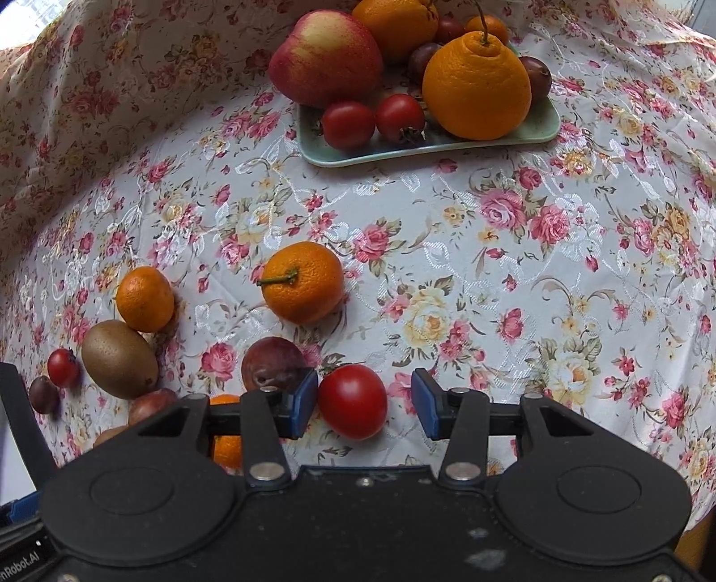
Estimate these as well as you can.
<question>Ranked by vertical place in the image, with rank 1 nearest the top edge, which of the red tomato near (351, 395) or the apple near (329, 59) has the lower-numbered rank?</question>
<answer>The apple</answer>
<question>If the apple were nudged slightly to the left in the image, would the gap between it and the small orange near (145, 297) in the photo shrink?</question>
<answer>Yes</answer>
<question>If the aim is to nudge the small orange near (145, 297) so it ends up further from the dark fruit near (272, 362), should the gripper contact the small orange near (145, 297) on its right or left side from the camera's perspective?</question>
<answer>Right</answer>
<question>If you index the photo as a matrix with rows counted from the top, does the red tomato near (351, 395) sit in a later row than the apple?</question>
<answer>Yes</answer>
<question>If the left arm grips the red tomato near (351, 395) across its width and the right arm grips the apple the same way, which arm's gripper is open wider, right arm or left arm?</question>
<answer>Right arm</answer>
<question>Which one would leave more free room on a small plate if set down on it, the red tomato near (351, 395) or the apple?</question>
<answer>The red tomato</answer>
